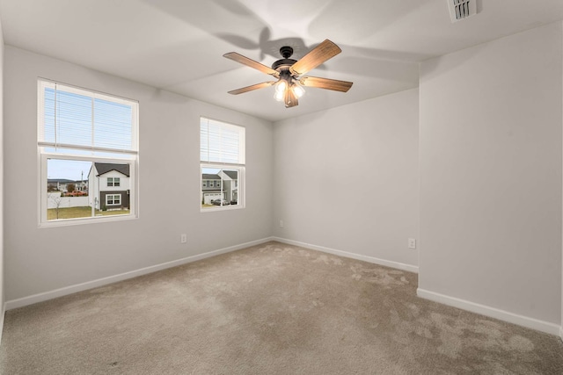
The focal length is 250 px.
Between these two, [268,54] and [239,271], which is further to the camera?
[239,271]

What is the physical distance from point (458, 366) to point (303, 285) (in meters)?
1.60

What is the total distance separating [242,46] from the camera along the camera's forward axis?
7.77ft

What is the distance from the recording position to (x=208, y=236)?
4.09 m

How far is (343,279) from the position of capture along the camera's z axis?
3168 millimetres

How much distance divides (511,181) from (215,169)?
3821 mm

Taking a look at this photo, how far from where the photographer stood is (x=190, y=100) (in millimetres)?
3824

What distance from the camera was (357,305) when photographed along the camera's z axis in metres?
2.52

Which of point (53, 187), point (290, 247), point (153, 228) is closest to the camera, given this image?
point (53, 187)

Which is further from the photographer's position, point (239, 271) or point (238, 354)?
point (239, 271)

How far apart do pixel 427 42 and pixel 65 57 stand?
11.8 ft

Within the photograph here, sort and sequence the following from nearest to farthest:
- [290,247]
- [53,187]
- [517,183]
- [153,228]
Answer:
[517,183]
[53,187]
[153,228]
[290,247]

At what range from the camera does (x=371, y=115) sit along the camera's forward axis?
3.85 meters

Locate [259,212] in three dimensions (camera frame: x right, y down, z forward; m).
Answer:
(-0.45, 0.49, 4.97)

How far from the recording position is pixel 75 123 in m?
2.81

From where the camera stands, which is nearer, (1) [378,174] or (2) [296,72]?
(2) [296,72]

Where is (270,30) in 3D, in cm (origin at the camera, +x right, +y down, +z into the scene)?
(-9, -134, 212)

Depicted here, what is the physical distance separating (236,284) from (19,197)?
2358 mm

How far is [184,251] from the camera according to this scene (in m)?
3.77

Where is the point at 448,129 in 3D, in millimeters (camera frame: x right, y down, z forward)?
(1683, -586, 2521)

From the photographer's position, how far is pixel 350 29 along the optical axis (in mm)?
2107

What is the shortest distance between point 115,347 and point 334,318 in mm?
1777

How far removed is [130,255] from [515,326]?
4111 mm
